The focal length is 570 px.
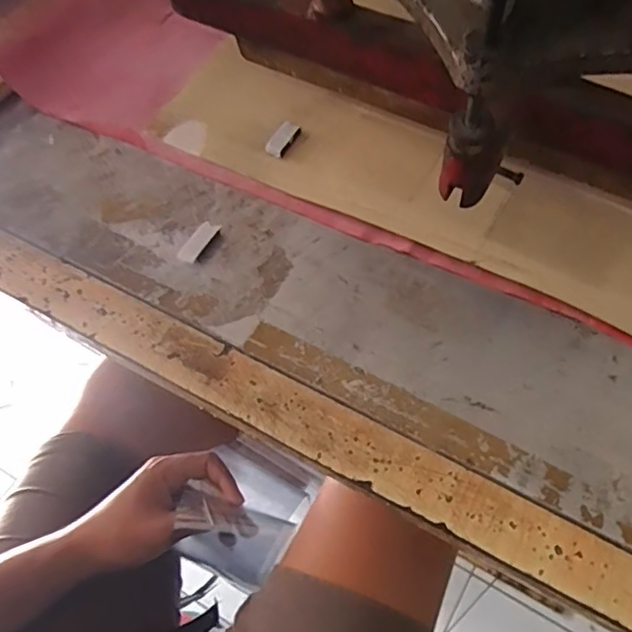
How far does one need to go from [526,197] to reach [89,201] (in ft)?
0.953

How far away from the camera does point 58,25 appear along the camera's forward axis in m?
0.459

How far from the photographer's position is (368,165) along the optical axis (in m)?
0.397

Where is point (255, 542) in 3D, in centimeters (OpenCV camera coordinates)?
(-5.1, 20.1, 50.7)

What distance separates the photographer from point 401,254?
0.361m

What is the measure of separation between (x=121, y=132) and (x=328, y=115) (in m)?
0.150

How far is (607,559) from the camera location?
0.266m

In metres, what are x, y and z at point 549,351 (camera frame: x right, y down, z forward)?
(0.137, 0.021, 0.317)

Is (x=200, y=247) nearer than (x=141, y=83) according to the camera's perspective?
Yes

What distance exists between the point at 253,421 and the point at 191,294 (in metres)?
0.092

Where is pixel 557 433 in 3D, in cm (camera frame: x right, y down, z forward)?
(13.2, 6.4, 29.3)

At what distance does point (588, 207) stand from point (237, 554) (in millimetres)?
414

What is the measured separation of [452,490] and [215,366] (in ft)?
0.503

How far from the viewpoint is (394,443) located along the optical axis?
0.308 metres

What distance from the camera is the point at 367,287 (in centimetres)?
35.2

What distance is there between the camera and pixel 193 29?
48.5cm

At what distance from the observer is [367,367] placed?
1.075 ft

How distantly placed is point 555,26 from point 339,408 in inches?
8.64

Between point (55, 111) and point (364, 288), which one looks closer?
point (364, 288)

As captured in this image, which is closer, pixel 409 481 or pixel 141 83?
pixel 409 481

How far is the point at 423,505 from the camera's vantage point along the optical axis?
0.292 m

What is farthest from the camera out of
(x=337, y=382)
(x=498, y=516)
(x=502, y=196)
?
(x=502, y=196)

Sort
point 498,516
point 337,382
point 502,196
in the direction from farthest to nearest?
point 502,196 > point 337,382 > point 498,516
